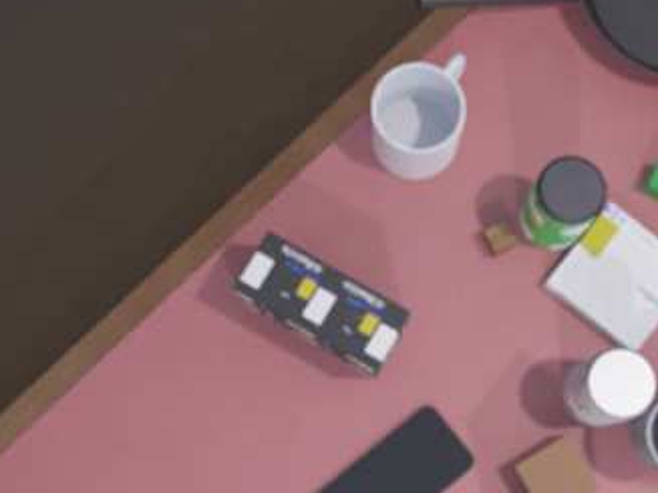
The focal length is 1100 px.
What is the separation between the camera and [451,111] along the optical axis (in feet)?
3.650

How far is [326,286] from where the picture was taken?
1.014 metres

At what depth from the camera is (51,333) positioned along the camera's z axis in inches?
64.77

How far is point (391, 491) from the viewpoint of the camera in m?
1.053

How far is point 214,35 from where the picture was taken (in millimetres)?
1282

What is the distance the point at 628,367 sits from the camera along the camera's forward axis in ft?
3.138
